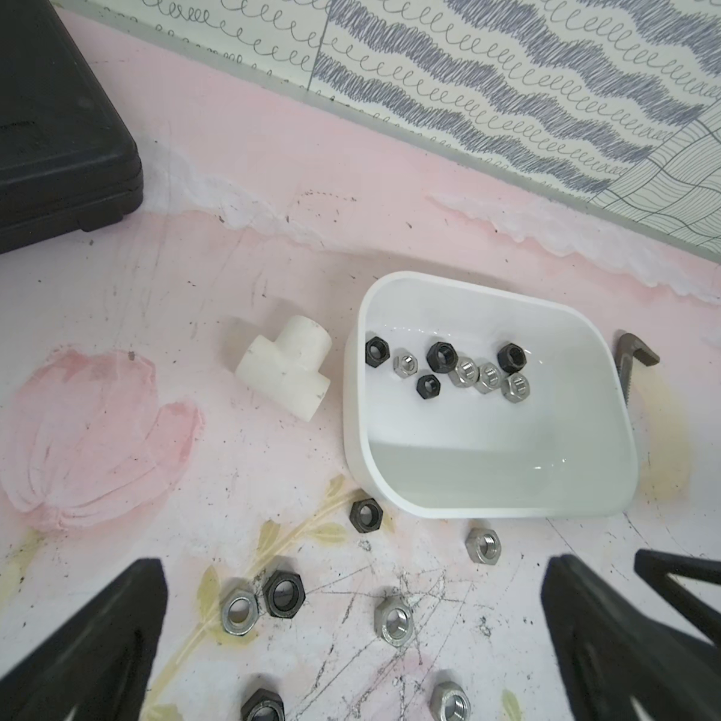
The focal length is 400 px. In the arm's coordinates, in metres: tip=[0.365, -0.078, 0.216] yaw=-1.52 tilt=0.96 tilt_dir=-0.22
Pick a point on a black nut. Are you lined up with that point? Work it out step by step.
Black nut: pixel (284, 609)
Going straight down, the gripper lands at: (252, 566)
Error right in the picture ≈ 0.021 m
Error up in the picture ≈ -0.022 m
Picture right, in the arm's axes = (cos(yaw), sin(yaw)) = (cos(-1.52), sin(-1.52)) = (0.051, -0.999)
Picture up, in the arm's axes = (-sin(yaw), cos(yaw)) = (0.999, 0.051)
Move = error right × picture right + error up × picture up = 0.021 × (0.051, -0.999) + (-0.022) × (0.999, 0.051) = (-0.021, -0.022) m
New position = tip + move = (0.365, -0.078) + (-0.021, -0.022) = (0.344, -0.100) m
Distance to move = √((-0.021)² + (-0.022)²) = 0.030 m
Lined up (within 0.02 m)? 0.030 ≥ 0.02, so no
